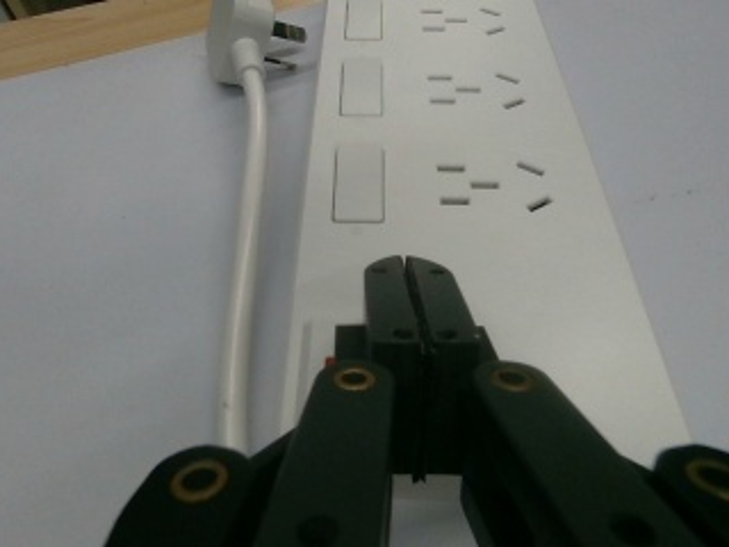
Give me the range from the camera to the spot at (727, 438).
approx. 12.6 centimetres
how far is the spot at (58, 135) from the plug seen at (251, 35) in real life
approx. 8.4 centimetres
Need the farther of the plug seen at (251, 35) and the spot at (714, 258) from the camera.
the plug seen at (251, 35)
The spot at (272, 254): less than 30 centimetres from camera?
yes
Tell me how far into the scene the spot at (126, 26) sits, measured from the camera.
approx. 27.1 centimetres
Camera-to-spot at (144, 203) range?
approx. 16.8 centimetres
From this vantage point, how far off is the spot at (495, 188)?
approx. 14.3 centimetres
What is the distance between the camera and the spot at (58, 135)?
approx. 18.8 centimetres
